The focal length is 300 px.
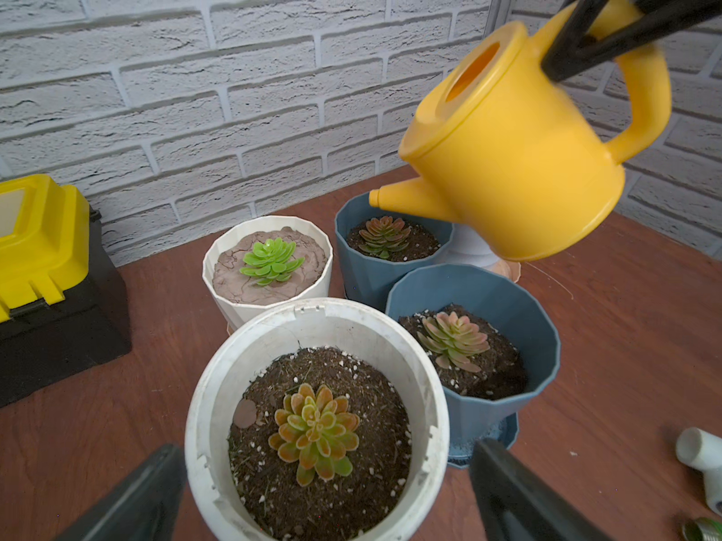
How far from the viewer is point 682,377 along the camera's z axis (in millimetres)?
384

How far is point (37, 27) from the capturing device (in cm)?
32.1

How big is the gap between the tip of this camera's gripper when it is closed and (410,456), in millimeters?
155

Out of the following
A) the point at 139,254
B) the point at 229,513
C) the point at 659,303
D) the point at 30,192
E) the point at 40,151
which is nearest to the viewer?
the point at 229,513

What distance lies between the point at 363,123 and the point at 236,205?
309 millimetres

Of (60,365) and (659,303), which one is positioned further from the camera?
(659,303)

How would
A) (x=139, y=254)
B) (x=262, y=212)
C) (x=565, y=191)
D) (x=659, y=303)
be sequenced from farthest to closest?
1. (x=262, y=212)
2. (x=139, y=254)
3. (x=659, y=303)
4. (x=565, y=191)

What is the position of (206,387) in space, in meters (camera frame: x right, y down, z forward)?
(-0.107, 0.076, 0.198)

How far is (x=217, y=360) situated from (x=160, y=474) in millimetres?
146

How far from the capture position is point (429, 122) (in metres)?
0.23

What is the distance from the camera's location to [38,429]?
293 mm

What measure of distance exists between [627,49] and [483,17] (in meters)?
0.64

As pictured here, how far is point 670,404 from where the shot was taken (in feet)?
1.18

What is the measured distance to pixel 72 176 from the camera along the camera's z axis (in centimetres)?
40.6

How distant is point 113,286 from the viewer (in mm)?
372

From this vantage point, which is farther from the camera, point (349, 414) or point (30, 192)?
point (30, 192)

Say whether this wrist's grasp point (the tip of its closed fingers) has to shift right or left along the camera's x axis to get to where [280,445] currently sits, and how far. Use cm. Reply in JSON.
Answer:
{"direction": "left", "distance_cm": 4.8}

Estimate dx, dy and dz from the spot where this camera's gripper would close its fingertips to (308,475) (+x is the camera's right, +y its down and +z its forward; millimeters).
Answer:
(-26, 77, 106)

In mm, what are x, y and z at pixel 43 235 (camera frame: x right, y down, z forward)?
(-297, -31, 254)

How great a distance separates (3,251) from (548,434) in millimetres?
541

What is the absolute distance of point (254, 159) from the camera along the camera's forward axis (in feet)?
1.82

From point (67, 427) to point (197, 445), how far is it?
0.875 ft

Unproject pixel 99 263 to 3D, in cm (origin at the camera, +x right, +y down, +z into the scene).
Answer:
(-32.7, -0.9, 34.7)

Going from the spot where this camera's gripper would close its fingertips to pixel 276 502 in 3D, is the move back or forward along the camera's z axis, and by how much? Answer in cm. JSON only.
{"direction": "forward", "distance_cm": 9.7}

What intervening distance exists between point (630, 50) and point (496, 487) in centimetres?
23.1

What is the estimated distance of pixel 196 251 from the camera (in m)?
0.51

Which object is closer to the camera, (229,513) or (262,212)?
(229,513)
